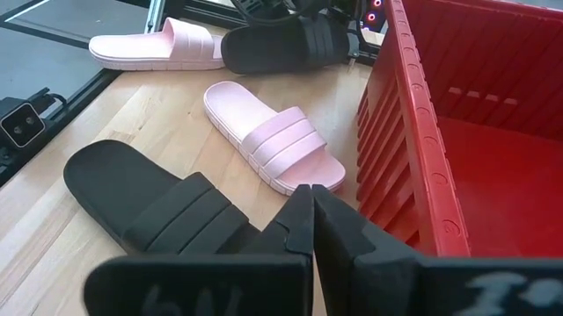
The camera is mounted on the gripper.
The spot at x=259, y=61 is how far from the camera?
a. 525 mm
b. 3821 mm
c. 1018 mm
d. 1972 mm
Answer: a. 525 mm
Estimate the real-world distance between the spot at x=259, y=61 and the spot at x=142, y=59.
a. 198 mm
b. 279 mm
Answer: a. 198 mm
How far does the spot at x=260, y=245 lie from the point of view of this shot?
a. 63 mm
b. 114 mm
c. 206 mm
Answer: a. 63 mm
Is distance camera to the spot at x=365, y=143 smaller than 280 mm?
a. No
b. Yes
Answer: a. No
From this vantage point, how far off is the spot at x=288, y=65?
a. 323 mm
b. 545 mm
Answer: b. 545 mm
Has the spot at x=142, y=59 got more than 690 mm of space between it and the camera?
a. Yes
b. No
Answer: b. No
